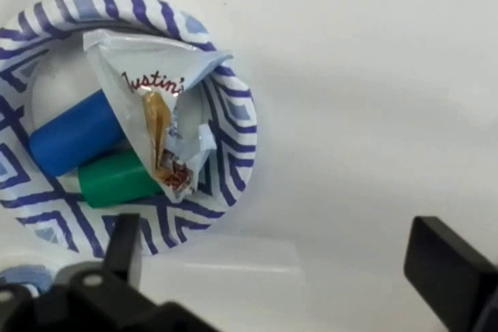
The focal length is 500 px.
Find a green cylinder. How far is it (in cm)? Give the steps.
Location: (116, 181)
Edge pixels: (111, 154), (124, 202)
Size in pixels = √((124 - 111)² + (202 - 154)²) = 50 px
True size ≈ 2.8 cm
Distance = focal length × true size / size in pixels = 500 × 2.8 / 50 = 28.0 cm
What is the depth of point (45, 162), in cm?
26.9
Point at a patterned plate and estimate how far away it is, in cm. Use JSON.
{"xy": [41, 198], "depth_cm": 28.5}
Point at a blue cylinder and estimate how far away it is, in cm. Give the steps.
Location: (83, 131)
Edge pixels: (36, 162), (113, 113)
Size in pixels = √((113 - 36)² + (162 - 113)²) = 91 px
True size ≈ 5.0 cm
Distance = focal length × true size / size in pixels = 500 × 5.0 / 91 = 27.5 cm
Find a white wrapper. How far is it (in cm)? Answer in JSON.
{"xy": [146, 66], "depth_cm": 22.5}
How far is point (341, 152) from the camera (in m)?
0.30
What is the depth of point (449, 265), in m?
0.13
